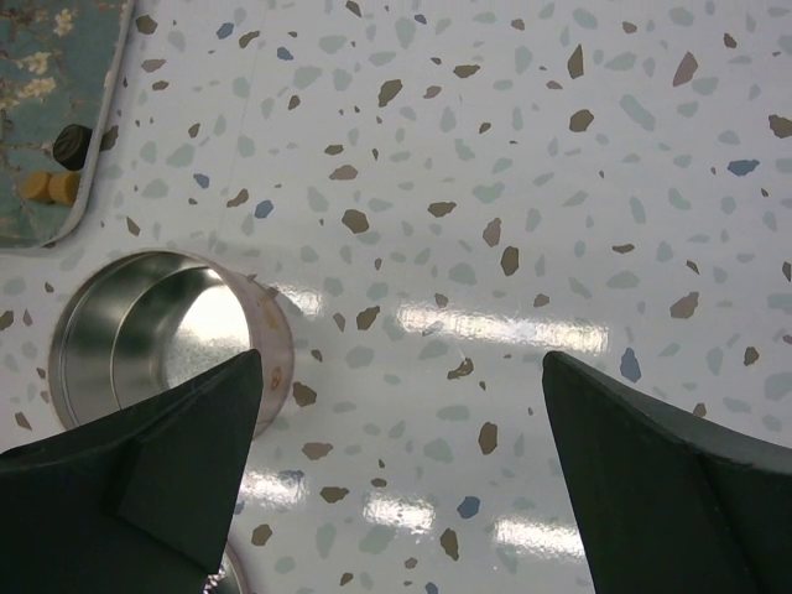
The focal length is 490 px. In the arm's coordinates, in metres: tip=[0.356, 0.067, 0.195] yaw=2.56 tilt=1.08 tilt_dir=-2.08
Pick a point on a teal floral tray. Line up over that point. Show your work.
Teal floral tray: pixel (62, 46)
Going straight down, the gripper lands at: (441, 385)
Gap right in the picture ≈ -0.306 m
Gap up in the picture ≈ 0.275 m
Picture right, in the arm's axes = (cos(yaw), sin(yaw)) = (cos(2.56), sin(2.56)) = (-0.836, 0.549)
Picture up, in the arm's axes = (-sin(yaw), cos(yaw)) = (-0.549, -0.836)
Move = gap right × picture right + gap up × picture up = -0.306 × (-0.836, 0.549) + 0.275 × (-0.549, -0.836) = (0.105, -0.398) m
Goal = tip + move = (0.356, 0.067) + (0.105, -0.398) = (0.461, -0.331) m
Length of the move = √(0.105² + (-0.398)²) = 0.412 m
Lined up before moving (within 0.02 m)? 0.412 ≥ 0.02, so no
